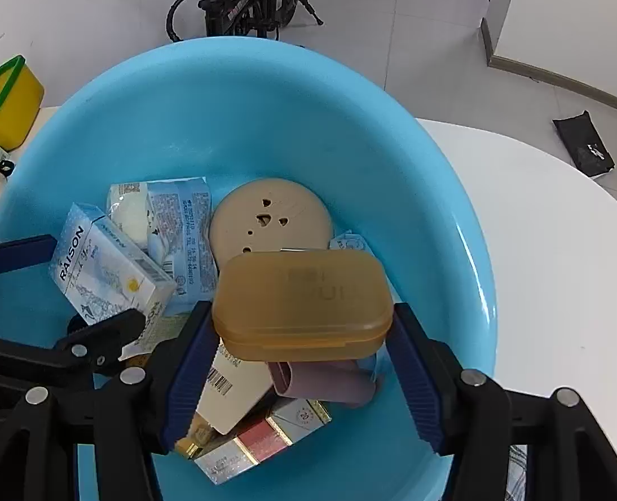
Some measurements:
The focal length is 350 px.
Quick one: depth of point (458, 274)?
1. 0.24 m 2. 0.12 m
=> 2
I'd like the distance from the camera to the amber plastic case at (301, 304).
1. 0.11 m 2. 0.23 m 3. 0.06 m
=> 1
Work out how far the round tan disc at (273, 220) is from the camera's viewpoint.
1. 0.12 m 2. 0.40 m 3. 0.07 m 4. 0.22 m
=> 4
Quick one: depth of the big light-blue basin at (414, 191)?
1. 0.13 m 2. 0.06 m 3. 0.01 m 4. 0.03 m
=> 1
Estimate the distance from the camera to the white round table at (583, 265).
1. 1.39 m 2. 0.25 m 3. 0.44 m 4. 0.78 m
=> 2
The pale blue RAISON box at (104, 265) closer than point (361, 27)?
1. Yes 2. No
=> 1
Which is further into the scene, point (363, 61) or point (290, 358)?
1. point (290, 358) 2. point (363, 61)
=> 2
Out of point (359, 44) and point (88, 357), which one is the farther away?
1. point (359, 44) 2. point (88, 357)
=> 1
